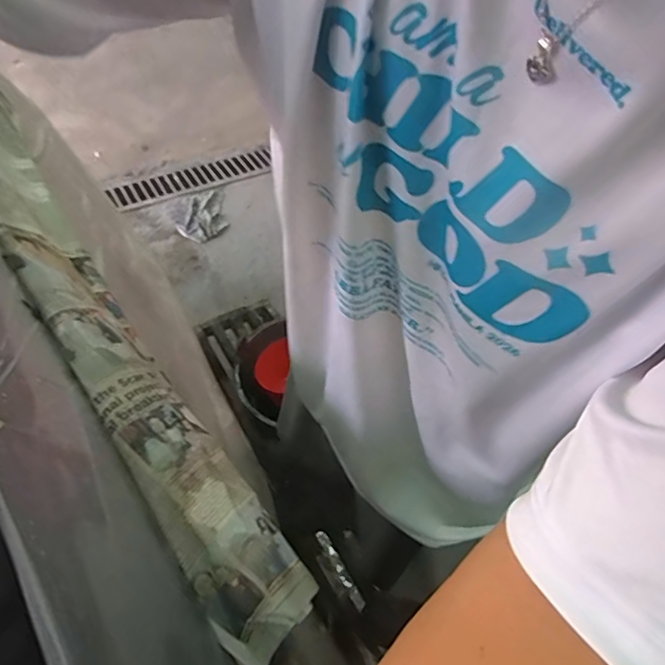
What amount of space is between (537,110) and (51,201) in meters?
0.727

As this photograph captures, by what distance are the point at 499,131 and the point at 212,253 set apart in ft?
8.075

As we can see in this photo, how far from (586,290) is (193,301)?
2.232 meters

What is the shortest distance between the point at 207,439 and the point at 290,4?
42.7cm

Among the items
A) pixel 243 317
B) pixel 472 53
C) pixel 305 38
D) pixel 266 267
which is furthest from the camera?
pixel 266 267

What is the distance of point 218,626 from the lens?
0.432 meters

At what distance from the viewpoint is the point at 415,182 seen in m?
0.233

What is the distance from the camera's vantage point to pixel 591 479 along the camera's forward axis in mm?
178

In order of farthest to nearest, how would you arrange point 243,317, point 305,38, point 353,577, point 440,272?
point 243,317, point 353,577, point 440,272, point 305,38

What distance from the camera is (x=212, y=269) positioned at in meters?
2.461

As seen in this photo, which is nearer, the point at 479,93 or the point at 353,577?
the point at 479,93

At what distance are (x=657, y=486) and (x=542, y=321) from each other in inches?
3.14

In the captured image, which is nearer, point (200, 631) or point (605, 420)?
point (605, 420)

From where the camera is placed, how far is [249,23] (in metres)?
0.242

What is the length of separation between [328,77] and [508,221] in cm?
10.1

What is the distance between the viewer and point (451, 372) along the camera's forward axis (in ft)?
1.005

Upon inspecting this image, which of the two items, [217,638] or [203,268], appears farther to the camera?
[203,268]

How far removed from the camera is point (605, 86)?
156mm

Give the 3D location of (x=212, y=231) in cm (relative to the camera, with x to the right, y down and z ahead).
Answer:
(-60.1, -50.6, 264.0)

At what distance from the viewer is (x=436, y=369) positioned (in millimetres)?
316

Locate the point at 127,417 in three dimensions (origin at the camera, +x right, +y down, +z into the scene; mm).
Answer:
(-186, 77, 477)

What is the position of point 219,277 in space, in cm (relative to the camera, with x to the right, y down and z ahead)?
(-52.1, -25.6, 242.8)

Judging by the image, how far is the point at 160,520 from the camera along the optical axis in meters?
0.451
